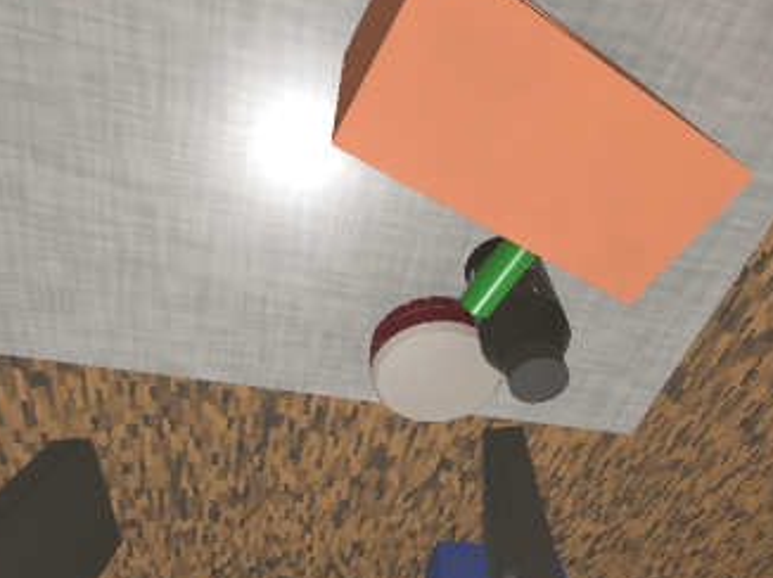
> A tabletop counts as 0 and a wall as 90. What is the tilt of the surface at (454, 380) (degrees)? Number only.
0
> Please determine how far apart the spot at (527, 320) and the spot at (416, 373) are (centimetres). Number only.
9.8
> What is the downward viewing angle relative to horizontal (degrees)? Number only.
56
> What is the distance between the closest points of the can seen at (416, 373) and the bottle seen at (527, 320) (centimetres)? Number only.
0.5
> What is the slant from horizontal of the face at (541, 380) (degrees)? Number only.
0
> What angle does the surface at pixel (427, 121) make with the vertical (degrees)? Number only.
90
